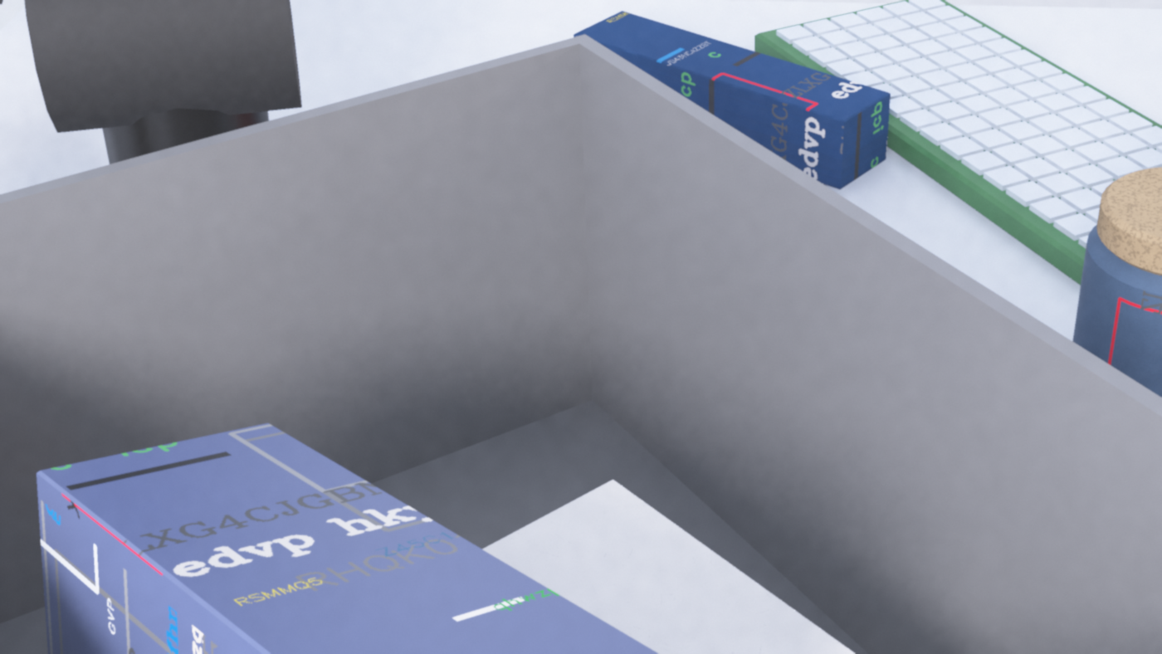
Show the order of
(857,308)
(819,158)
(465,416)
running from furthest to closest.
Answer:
(819,158) → (465,416) → (857,308)

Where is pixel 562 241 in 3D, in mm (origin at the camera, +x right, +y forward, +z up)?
(-8, 707, 35)

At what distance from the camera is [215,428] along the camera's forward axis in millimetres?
660

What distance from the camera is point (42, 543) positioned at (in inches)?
18.04

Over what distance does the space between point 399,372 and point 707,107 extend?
1.069ft

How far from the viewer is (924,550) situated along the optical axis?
56.9 cm

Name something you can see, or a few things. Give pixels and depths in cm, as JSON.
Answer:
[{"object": "box", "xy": [761, 96], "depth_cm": 92.4}]

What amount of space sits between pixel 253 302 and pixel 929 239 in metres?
0.37

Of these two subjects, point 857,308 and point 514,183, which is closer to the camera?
point 857,308

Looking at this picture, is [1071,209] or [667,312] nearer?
[667,312]

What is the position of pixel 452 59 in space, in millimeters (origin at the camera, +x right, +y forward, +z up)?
(-79, 1073, 165)

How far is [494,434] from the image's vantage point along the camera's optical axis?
0.74 m

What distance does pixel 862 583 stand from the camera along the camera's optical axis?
0.61 metres

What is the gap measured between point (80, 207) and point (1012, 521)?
1.055 ft

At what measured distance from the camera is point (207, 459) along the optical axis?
46.5cm

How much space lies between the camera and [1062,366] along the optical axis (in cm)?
48.1

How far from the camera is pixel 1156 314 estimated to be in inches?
24.64

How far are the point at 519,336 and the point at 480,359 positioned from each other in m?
0.02
